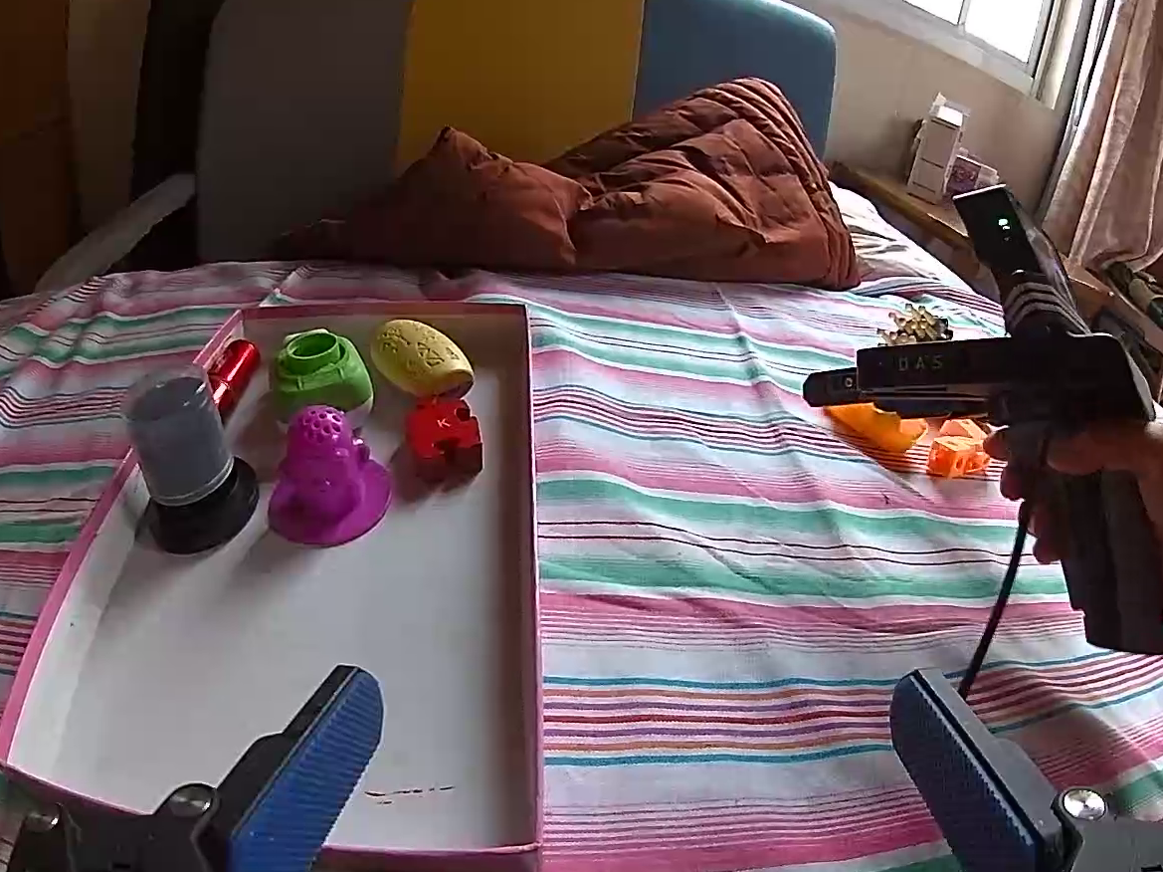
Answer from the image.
Which half of the photo should I crop off to remove the purple toy near (332, 489), right or left?
left
Say someone nudges the pink-walled box tray near (155, 664) straight away from the middle of the picture. Would it slide left or right?
left
Would the purple toy near (332, 489) sit on the left once the photo is rotated through 180 degrees?
no
